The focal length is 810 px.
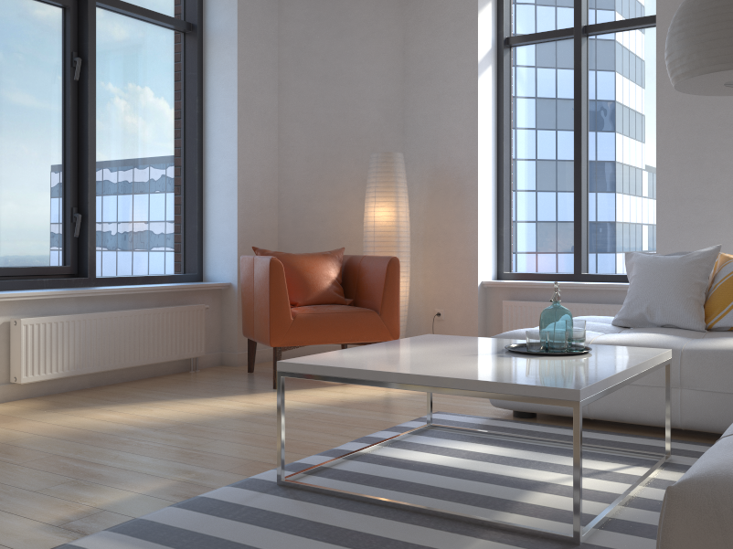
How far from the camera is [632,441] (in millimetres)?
3471

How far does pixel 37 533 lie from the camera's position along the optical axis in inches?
95.6

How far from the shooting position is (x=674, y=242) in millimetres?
5260

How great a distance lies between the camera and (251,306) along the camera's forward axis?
5245 millimetres

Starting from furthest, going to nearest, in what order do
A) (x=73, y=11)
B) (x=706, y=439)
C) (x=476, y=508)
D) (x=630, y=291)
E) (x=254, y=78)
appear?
(x=254, y=78) → (x=73, y=11) → (x=630, y=291) → (x=706, y=439) → (x=476, y=508)

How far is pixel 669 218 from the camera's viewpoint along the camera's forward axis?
527cm

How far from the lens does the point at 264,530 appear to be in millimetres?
2404

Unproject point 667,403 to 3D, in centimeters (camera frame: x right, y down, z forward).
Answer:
(118, 50, 316)

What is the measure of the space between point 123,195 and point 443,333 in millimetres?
2547

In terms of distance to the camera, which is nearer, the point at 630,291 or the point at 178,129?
the point at 630,291

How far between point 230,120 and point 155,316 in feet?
5.06

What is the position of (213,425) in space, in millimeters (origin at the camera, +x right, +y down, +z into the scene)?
(-729, 717, 3903)

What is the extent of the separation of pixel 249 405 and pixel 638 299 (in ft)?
7.04

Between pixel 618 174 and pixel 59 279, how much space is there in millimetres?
3914

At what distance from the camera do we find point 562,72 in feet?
20.1

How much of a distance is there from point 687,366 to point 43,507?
2589 millimetres

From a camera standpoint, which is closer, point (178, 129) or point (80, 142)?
point (80, 142)

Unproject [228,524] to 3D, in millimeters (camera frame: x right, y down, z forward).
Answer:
(-413, 747, 2456)

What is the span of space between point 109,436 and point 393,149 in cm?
346

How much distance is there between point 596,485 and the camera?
9.29 feet

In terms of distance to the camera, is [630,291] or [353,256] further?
[353,256]

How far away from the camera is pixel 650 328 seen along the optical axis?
13.5ft

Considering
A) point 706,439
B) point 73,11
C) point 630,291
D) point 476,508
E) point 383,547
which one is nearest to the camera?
point 383,547
